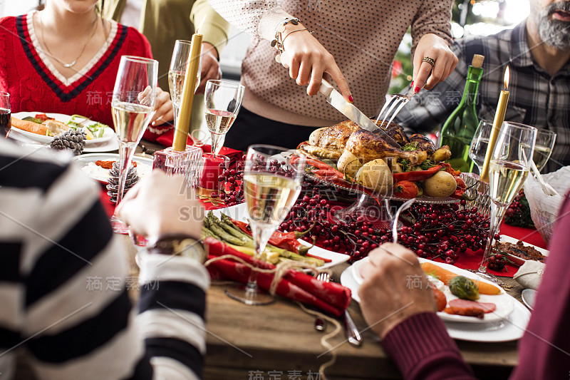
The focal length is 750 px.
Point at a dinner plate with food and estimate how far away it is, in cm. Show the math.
Position in the image: (474, 311)
Edge pixels: (350, 266), (527, 323)
Span in pixels = √((527 − 350)² + (323 − 266)²) = 186 px
Real span ≈ 25.8 cm
Distance = focal length × real span / span in pixels = 750 × 25.8 / 186 = 104.0 cm
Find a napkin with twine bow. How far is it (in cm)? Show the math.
Position in the image: (265, 280)
Edge pixels: (208, 254), (349, 303)
Span in pixels = √((349 − 208)² + (303 − 254)²) = 149 px
Real span ≈ 20.1 cm
Distance = focal length × real span / span in pixels = 750 × 20.1 / 149 = 101.2 cm
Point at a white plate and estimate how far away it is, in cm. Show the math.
Position in the image: (467, 329)
Edge pixels: (340, 283), (521, 334)
Span in pixels = √((521 − 340)² + (334 − 283)²) = 188 px
Real span ≈ 25.5 cm
Distance = focal length × real span / span in pixels = 750 × 25.5 / 188 = 101.7 cm
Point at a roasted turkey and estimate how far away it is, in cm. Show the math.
Position in the image: (372, 143)
Edge pixels: (309, 139), (449, 150)
Span in pixels = √((449 − 309)² + (150 − 139)²) = 140 px
Real span ≈ 27.9 cm
Distance = focal length × real span / span in pixels = 750 × 27.9 / 140 = 149.5 cm
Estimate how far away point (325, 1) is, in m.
1.848
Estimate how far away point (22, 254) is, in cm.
71.4
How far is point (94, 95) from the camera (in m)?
2.022
